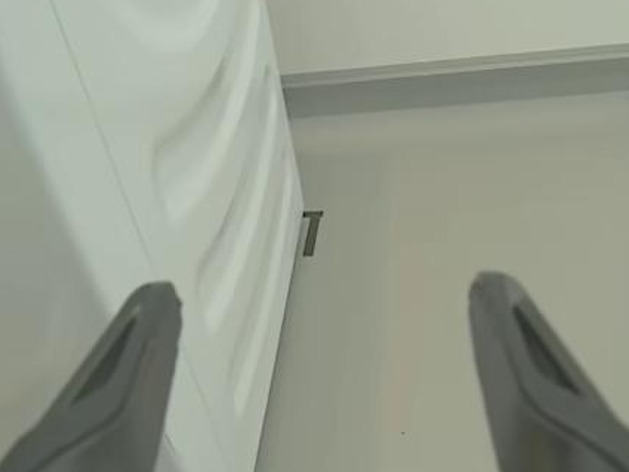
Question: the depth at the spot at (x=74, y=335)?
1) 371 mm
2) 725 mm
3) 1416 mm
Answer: 1

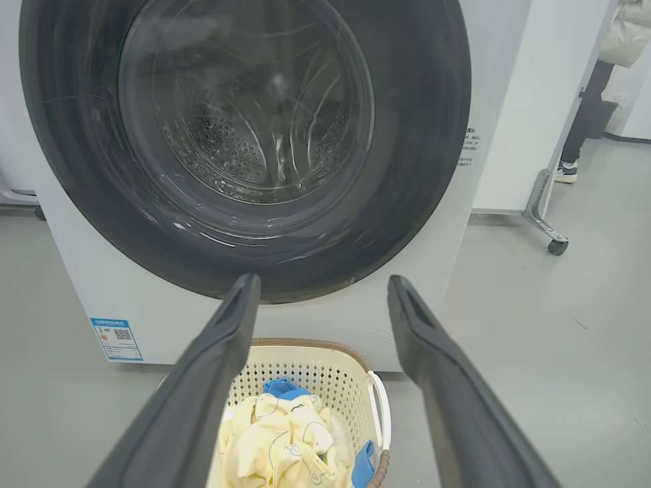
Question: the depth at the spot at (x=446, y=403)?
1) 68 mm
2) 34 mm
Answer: 1

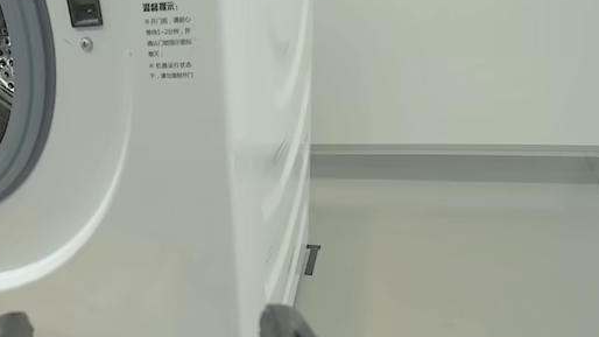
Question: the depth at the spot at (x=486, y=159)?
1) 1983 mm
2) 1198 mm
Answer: 2

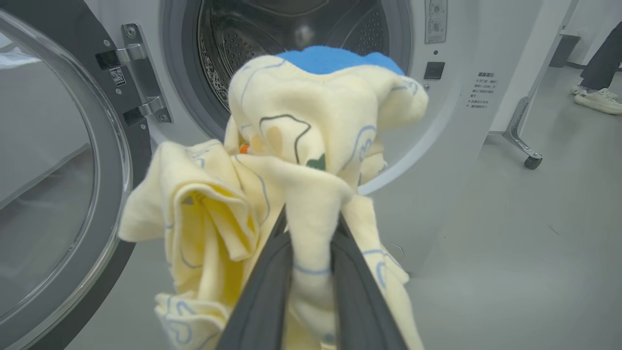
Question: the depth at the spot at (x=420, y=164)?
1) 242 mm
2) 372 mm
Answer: 2

